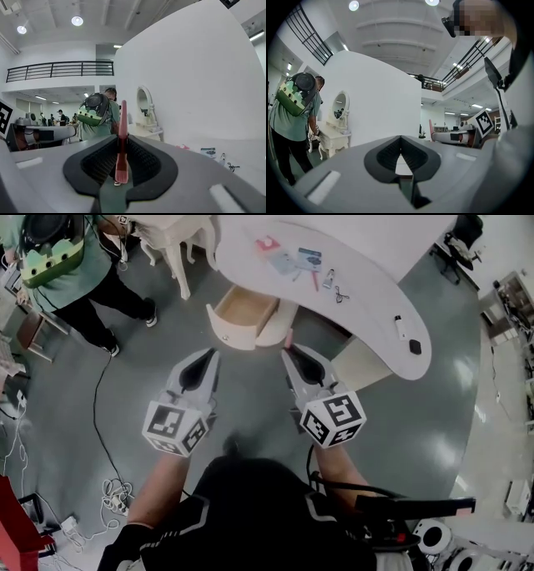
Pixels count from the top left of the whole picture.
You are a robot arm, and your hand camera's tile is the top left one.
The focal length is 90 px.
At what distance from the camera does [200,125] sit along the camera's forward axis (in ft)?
2.617

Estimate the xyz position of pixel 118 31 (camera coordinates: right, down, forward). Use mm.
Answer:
(-784, -4477, 4011)

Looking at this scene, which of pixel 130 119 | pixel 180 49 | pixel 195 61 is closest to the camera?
pixel 195 61

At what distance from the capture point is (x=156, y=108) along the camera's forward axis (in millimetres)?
1446

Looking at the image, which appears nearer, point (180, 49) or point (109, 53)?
point (180, 49)

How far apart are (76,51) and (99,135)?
4603 mm

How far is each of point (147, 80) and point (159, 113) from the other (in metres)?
0.632

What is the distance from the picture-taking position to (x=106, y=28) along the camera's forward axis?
376.0cm

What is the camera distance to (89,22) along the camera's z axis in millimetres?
3188

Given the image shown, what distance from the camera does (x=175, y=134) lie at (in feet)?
3.666

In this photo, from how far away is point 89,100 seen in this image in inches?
40.13

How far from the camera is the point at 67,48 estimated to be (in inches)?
124.09

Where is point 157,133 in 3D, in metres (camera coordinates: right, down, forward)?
(0.364, 0.409, 1.291)

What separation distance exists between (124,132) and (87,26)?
6112 mm

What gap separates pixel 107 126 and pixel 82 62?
12.762 ft

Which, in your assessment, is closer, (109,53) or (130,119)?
(130,119)

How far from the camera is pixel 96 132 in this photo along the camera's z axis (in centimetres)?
100.9

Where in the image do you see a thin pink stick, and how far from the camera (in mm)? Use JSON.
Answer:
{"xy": [123, 118], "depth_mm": 120}
